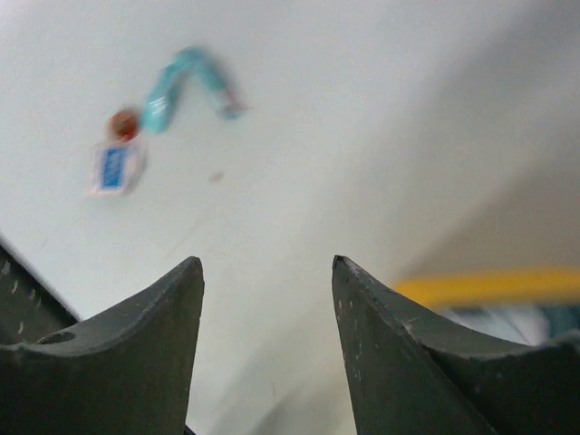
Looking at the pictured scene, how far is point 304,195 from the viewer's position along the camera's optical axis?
336 mm

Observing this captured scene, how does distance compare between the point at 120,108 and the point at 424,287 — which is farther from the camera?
the point at 120,108

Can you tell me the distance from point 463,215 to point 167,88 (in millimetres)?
277

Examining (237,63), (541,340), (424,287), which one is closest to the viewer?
(541,340)

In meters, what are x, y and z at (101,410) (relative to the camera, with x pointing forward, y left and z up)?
(0.060, 0.030, -0.031)

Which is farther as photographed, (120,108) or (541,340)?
(120,108)

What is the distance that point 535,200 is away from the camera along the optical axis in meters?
0.322

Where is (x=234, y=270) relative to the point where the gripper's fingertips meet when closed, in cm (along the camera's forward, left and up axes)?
(19.0, 4.0, -2.9)

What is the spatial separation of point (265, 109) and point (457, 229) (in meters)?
0.190

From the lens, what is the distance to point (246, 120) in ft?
1.120

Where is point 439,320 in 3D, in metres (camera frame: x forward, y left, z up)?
(0.089, -0.033, -0.023)

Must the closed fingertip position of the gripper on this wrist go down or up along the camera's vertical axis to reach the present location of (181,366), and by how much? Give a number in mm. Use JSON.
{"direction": "down", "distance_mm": 26}

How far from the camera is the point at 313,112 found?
337 millimetres

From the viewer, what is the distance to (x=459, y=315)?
8.47 inches

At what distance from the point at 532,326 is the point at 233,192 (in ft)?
0.768

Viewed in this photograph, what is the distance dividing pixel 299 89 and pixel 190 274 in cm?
25.4

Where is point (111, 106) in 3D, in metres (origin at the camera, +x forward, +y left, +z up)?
(0.351, 0.165, 0.103)

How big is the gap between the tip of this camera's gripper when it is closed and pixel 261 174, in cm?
19.9

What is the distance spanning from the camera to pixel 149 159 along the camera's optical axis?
34.7 cm

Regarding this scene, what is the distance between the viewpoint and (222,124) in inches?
13.51

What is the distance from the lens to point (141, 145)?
34.8cm

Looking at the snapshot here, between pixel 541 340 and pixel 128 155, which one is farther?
pixel 128 155

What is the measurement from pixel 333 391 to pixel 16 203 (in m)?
0.340

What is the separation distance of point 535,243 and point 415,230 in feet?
0.307

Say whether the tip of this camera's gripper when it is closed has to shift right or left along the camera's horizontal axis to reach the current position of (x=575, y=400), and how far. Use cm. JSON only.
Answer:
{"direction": "right", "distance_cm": 3.6}

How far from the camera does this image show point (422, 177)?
329 millimetres

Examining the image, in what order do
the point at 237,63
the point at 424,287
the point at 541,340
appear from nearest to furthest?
the point at 541,340, the point at 424,287, the point at 237,63
